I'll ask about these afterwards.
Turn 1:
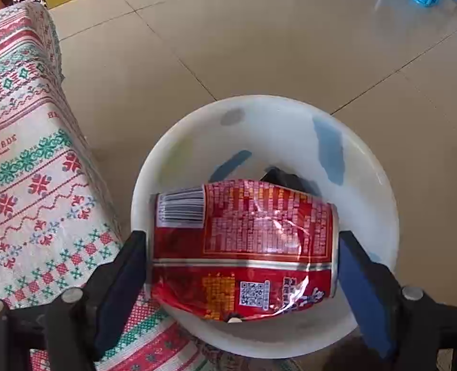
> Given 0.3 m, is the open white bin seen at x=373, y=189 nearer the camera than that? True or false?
True.
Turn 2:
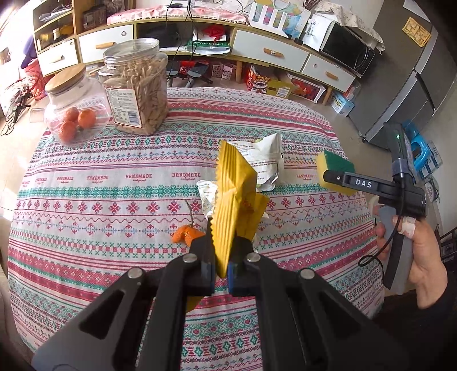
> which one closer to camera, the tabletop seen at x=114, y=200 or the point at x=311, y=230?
The tabletop seen at x=114, y=200.
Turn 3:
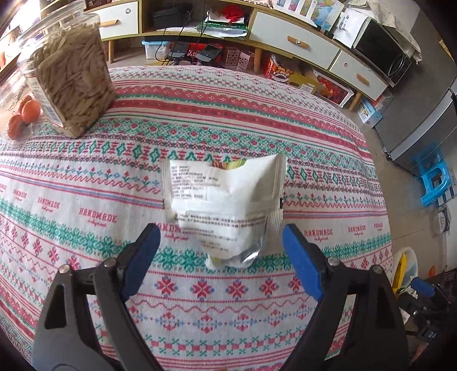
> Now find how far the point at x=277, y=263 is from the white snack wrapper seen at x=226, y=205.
Approx. 0.078 m.
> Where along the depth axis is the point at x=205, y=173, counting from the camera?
Approx. 0.125 m.
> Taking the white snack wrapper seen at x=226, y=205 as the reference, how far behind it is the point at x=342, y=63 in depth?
Approx. 0.520 m.
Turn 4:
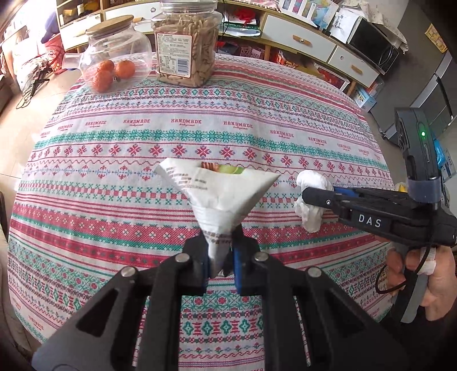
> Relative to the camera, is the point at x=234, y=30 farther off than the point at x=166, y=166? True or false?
True.
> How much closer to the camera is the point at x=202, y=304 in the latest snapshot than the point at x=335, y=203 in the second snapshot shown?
0.153 m.
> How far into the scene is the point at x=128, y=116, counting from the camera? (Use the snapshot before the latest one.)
Approx. 0.171 m.
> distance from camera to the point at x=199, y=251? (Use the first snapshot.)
Approx. 0.113 m.
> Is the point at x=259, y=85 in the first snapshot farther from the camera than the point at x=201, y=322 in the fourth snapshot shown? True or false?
True.
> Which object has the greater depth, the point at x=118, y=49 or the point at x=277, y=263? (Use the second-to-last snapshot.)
The point at x=118, y=49.
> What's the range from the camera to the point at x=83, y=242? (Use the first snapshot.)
Approx. 0.153 m.
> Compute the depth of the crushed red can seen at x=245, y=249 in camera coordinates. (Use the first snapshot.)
Approx. 0.113 m.
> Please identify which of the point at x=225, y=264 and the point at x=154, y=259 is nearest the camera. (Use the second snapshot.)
The point at x=225, y=264.
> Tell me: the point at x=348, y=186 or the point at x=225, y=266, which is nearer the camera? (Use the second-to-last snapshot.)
The point at x=225, y=266.
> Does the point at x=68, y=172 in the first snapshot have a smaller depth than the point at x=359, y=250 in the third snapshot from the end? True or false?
True.
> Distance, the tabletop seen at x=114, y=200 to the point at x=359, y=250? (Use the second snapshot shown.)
Approx. 0.433 m.
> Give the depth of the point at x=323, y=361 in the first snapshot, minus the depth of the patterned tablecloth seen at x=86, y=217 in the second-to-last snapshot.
0.297 m.
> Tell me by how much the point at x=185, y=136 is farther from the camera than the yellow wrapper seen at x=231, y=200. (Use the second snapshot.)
Approx. 0.199 m.
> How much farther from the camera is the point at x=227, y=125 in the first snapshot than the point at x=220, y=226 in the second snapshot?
0.140 m.
